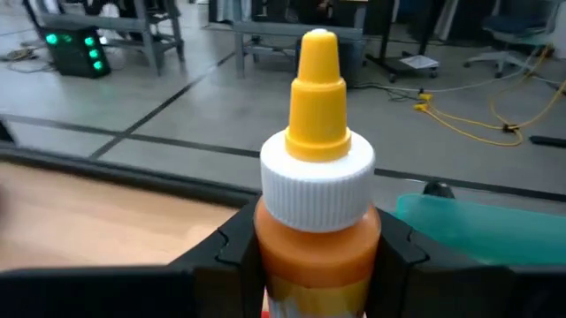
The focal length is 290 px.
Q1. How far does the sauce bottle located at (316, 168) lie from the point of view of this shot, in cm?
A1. 6.5 centimetres

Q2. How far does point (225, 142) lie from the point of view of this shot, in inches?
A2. 77.8 inches

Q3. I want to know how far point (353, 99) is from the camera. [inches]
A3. 103.5 inches

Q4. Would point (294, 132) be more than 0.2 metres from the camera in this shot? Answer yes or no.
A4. no

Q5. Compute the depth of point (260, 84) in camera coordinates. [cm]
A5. 286.4 centimetres

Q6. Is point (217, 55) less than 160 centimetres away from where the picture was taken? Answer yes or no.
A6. no

